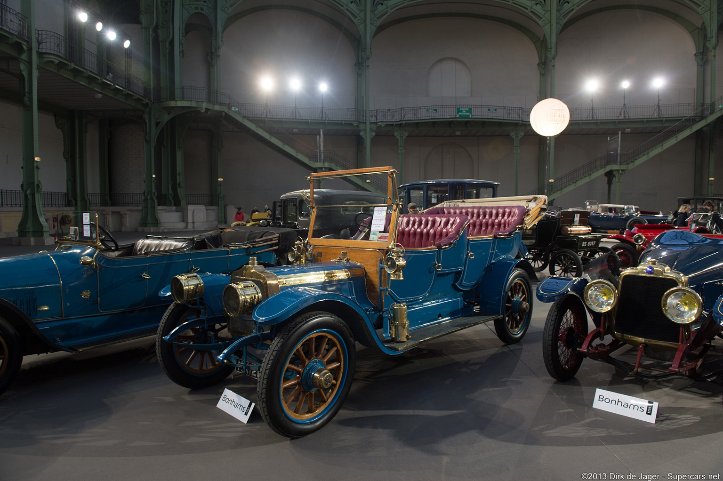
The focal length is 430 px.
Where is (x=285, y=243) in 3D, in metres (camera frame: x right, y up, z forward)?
(-1.02, -0.03, 5.71)

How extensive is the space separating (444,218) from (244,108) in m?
20.3

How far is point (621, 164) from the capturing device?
20328mm

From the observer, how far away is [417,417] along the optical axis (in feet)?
9.30

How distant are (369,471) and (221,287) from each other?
5.54 feet

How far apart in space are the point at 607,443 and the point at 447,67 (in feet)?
78.2

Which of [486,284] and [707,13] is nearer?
[486,284]

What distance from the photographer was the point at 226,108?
18.2 meters

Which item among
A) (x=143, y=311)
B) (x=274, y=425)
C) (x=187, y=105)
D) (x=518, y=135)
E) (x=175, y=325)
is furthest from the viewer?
(x=518, y=135)

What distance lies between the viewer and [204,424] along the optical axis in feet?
9.06

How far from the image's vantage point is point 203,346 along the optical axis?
3.01 metres

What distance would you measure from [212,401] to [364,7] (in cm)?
2068

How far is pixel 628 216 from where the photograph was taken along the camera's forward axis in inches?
507

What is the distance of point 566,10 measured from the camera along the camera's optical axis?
20.1m

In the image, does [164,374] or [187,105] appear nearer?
[164,374]

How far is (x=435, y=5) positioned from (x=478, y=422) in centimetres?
2374

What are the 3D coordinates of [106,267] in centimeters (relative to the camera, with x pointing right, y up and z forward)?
(-228, -24, 384)

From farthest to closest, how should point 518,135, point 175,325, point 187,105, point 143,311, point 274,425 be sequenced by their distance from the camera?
point 518,135 → point 187,105 → point 143,311 → point 175,325 → point 274,425

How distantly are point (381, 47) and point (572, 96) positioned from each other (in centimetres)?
1080

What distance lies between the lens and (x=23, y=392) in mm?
3266

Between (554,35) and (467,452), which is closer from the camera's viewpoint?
(467,452)

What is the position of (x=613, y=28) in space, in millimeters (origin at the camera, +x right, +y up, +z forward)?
(13436, 11350, 22969)

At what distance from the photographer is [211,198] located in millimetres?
22562
